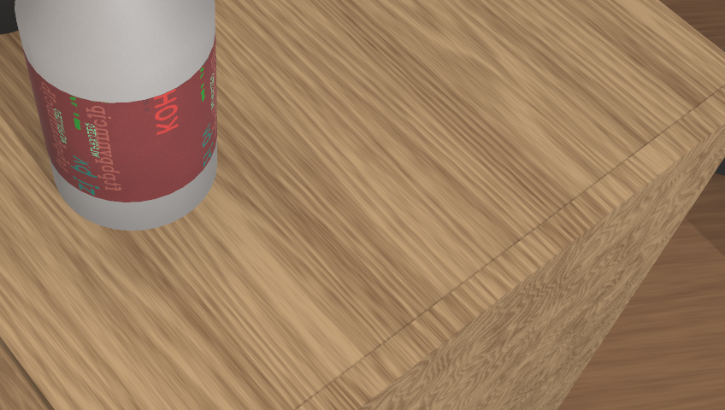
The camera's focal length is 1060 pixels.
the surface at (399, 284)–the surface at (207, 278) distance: 0.055 m
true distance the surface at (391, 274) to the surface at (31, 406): 0.348 m
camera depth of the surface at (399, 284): 0.306 m
